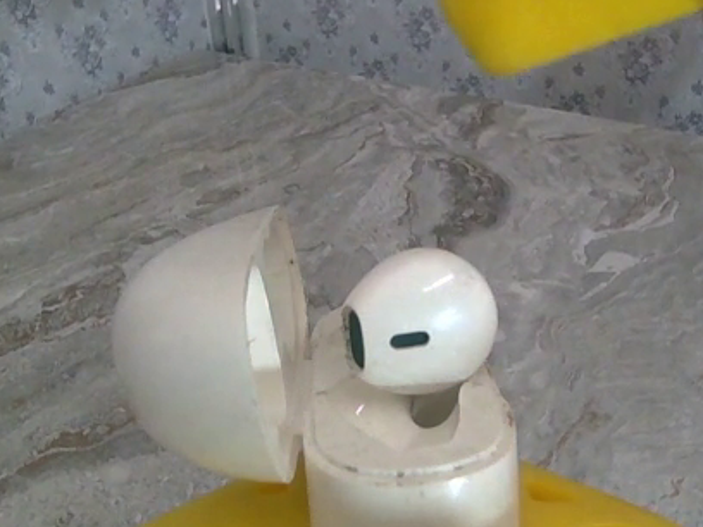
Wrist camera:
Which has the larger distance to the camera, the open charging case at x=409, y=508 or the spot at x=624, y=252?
the spot at x=624, y=252
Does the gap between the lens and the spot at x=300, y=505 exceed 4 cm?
yes
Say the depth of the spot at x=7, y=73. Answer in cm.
60.7 cm
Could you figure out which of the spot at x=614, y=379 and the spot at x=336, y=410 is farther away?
the spot at x=614, y=379
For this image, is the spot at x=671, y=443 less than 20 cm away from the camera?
no
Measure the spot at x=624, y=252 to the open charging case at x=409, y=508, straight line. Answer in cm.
41.1 cm
